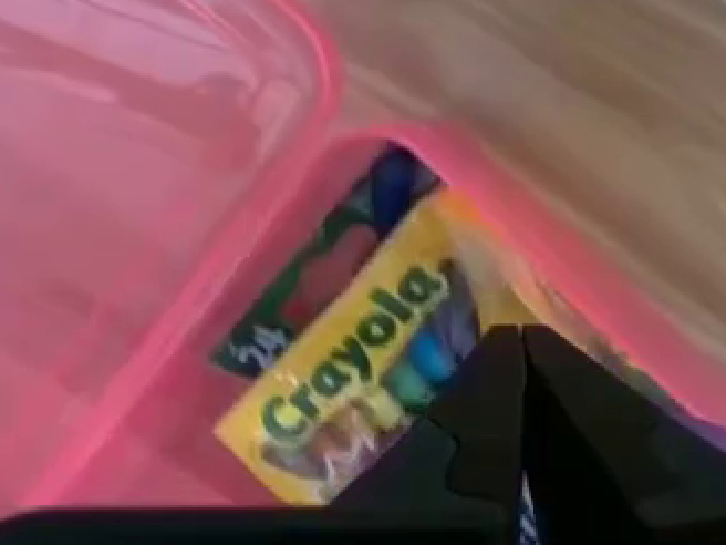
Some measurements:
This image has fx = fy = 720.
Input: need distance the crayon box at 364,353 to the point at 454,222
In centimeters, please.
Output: It comes to 3.5 cm.
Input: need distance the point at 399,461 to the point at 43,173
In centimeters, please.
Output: It comes to 16.3 cm.
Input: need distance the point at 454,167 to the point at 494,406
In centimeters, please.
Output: It comes to 9.0 cm.
